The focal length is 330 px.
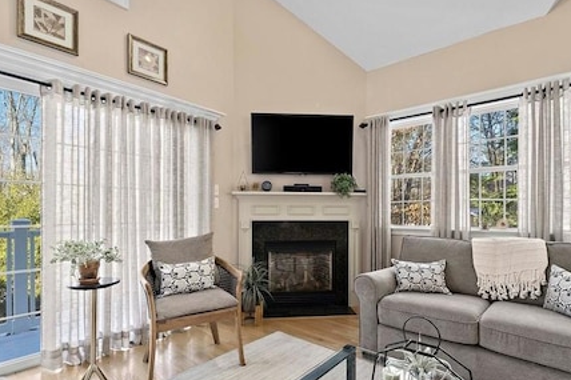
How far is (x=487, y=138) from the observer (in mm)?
3385

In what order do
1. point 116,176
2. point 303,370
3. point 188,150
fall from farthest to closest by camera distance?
point 188,150, point 116,176, point 303,370

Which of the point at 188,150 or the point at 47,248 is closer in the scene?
the point at 47,248

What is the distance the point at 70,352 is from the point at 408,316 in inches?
104

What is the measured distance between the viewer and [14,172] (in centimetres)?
275

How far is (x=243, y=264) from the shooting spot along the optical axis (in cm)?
382

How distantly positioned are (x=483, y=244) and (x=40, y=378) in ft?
11.6

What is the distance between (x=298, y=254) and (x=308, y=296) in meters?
0.52

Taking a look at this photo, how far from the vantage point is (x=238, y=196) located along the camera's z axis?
3.92 metres

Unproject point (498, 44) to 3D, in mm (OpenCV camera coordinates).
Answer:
(2172, -1464, 3308)

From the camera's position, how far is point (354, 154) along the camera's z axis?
4.22m

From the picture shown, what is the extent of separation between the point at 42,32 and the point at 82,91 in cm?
43

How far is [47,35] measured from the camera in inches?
106

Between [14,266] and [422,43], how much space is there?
442 cm

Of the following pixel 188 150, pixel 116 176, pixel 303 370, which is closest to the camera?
pixel 303 370

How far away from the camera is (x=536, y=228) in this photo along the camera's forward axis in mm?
2823

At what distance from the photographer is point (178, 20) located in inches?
142

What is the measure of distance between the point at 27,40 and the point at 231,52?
2.02 metres

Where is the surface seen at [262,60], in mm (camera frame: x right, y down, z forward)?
(-255, -1553, 4213)

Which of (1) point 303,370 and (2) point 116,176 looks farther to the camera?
(2) point 116,176

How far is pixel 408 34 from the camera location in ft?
12.2

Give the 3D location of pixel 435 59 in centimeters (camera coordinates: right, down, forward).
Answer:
(172, -147, 376)

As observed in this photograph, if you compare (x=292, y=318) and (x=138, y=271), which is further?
(x=292, y=318)
